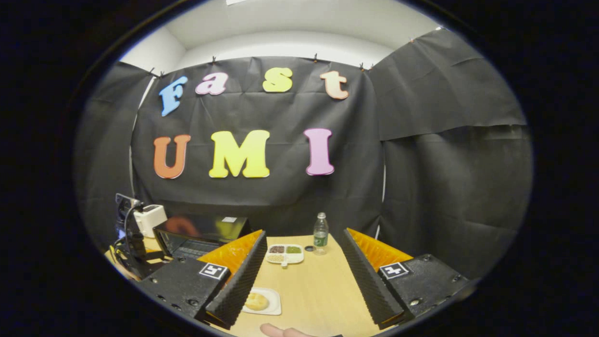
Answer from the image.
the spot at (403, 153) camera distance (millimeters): 744
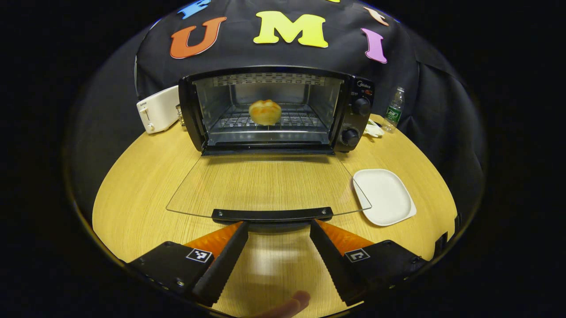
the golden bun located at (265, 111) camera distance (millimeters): 265
